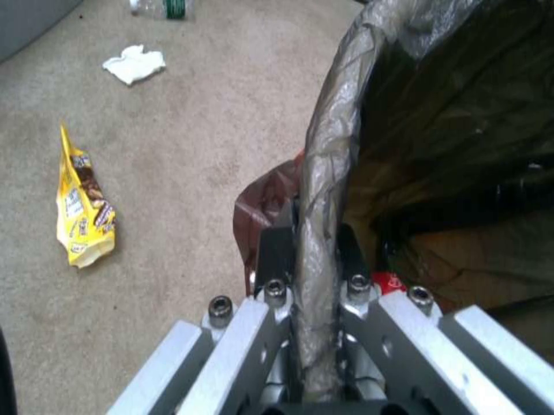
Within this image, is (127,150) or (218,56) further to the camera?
(218,56)

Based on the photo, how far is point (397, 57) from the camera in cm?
12.8

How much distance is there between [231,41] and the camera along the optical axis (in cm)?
85.1

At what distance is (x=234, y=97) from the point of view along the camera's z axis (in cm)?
70.2

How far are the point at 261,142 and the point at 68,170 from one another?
0.357 metres

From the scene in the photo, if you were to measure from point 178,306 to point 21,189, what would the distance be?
281 millimetres

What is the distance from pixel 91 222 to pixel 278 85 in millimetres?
539

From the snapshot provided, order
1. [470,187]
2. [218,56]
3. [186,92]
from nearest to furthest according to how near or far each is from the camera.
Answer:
[470,187] < [186,92] < [218,56]

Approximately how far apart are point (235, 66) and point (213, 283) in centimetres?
52.0

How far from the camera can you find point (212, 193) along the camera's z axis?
0.516m

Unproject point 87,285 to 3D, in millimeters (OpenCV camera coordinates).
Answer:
(-258, 76, 383)

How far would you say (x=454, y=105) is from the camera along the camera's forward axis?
0.509 ft

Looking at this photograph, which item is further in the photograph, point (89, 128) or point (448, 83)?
point (89, 128)

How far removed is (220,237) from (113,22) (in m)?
0.577

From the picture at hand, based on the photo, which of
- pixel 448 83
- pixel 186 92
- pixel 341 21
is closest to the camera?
pixel 448 83

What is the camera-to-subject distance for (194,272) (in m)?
0.425

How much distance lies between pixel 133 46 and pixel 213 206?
42.0 centimetres

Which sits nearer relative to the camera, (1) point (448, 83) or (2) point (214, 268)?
(1) point (448, 83)

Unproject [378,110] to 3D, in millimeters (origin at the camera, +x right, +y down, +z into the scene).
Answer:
(52, -39, 149)

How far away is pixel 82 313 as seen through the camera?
0.363 metres

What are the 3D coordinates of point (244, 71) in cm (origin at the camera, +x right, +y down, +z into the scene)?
(-9.0, -28.8, 78.3)

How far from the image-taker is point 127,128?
55.2 centimetres

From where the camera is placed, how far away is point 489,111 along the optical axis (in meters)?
0.155
